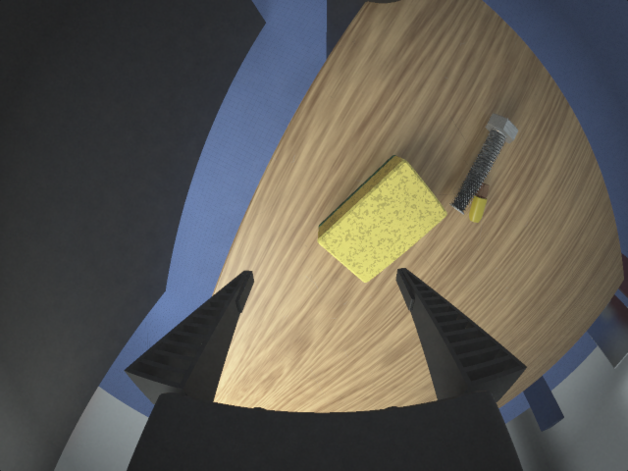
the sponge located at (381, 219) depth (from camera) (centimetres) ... 20.5
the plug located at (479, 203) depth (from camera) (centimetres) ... 21.5
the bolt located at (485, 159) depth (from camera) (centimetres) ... 18.7
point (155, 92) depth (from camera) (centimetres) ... 37.3
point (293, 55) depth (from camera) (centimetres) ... 64.4
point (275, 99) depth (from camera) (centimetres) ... 71.3
